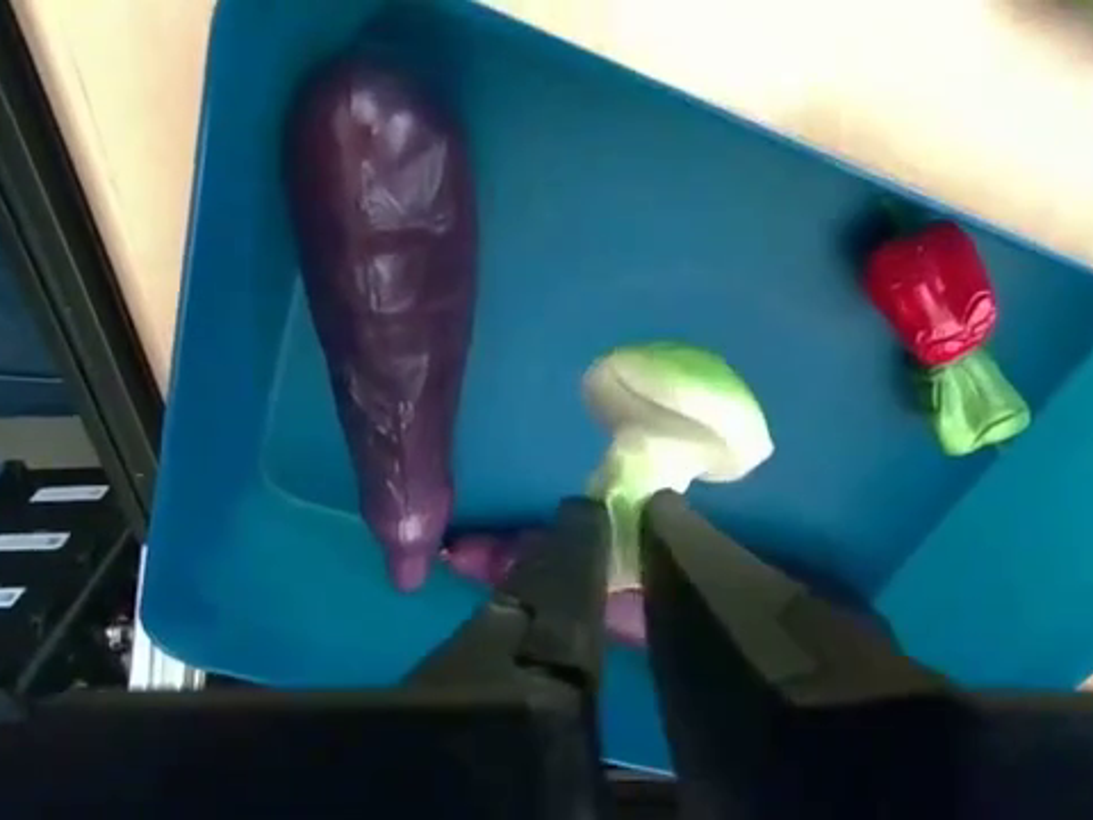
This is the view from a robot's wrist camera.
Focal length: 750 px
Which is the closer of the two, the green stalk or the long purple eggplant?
The long purple eggplant
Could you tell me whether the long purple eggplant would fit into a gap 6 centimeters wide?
Yes
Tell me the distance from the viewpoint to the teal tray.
23.0 centimeters
